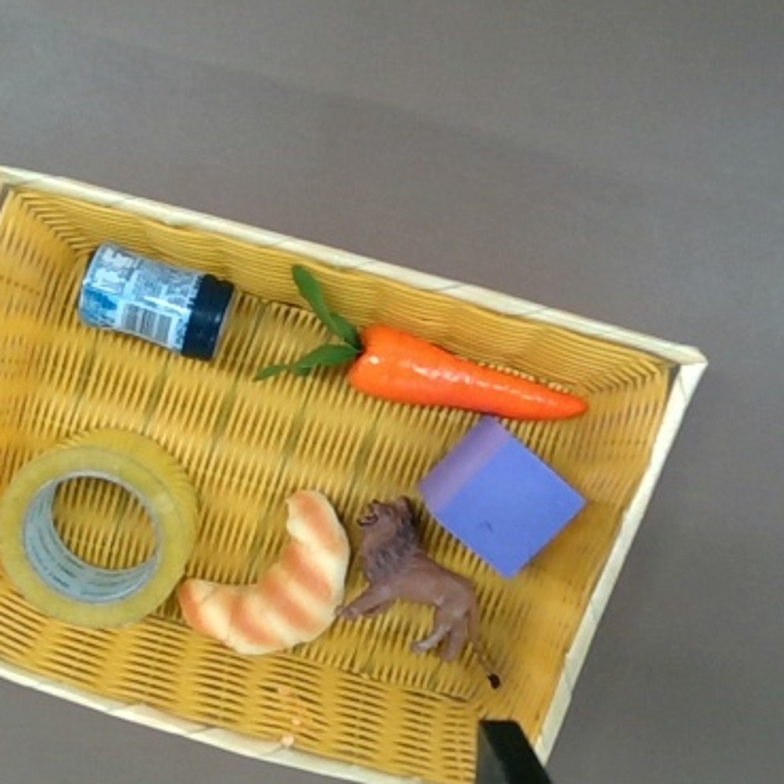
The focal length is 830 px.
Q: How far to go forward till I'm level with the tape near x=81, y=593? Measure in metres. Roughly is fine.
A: 0.32
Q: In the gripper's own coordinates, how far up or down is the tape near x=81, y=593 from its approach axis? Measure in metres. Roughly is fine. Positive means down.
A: 0.07
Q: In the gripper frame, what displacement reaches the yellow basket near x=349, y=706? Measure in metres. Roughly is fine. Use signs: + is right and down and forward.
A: [0.05, 0.15, 0.34]
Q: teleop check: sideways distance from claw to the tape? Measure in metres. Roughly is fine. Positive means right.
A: -0.11
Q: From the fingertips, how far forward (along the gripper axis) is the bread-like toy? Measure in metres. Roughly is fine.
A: 0.33
